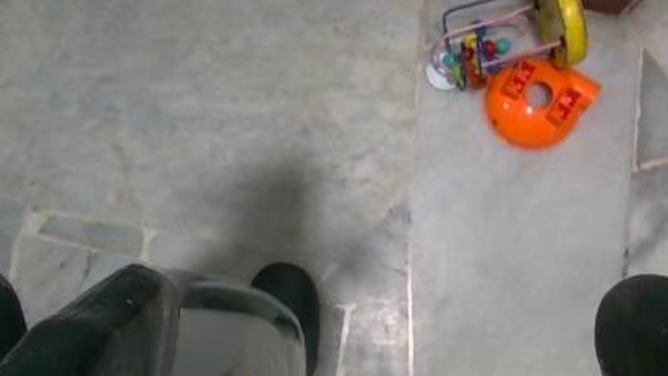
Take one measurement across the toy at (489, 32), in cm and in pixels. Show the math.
True span ≈ 14.1 cm
Edge pixels: (431, 47), (581, 10)
Span in the image = √((581 - 431)² + (47 - 10)²) = 154 px
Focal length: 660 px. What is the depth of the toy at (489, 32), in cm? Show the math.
Depth = focal length · true span / span in the image = 660 · 14.1 / 154 = 60.4 cm
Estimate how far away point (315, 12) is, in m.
0.634
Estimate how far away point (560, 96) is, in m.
0.608
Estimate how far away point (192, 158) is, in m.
0.637
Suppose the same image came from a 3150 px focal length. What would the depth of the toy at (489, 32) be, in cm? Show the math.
Depth = focal length · true span / span in the image = 3150 · 14.1 / 154 = 288.4 cm
